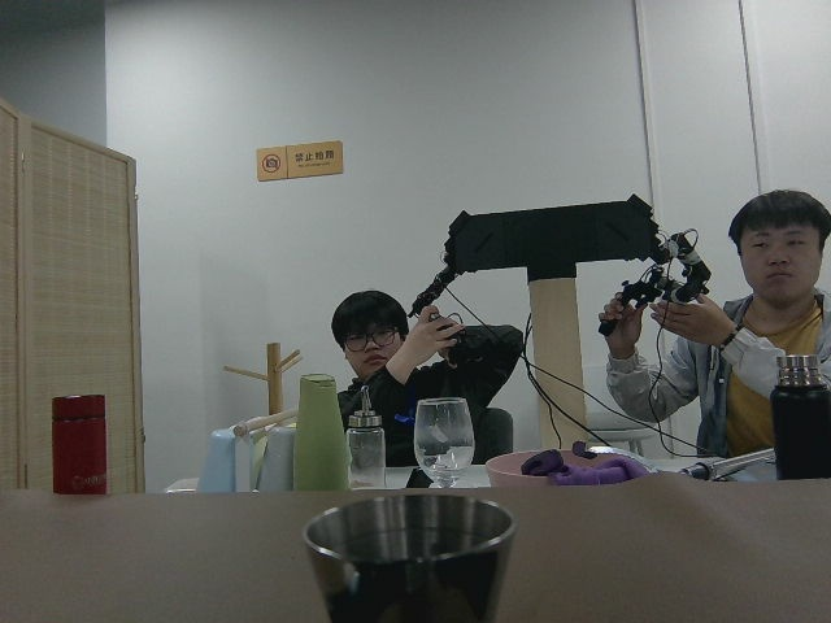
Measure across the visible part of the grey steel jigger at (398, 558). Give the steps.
True span ≈ 4.1 cm
Edges: (310, 558), (507, 558)
Apparent span = 507 - 310 = 197 px
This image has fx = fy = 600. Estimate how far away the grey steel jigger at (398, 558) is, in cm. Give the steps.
Distance = focal length × true span / apparent span = 600 × 4.1 / 197 = 12.5 cm
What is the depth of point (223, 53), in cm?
281.1
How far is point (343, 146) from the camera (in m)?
2.697
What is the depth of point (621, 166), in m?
2.532
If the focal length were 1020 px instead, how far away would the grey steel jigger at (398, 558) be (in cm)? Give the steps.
Distance = focal length × true span / apparent span = 1020 × 4.1 / 197 = 21.2 cm
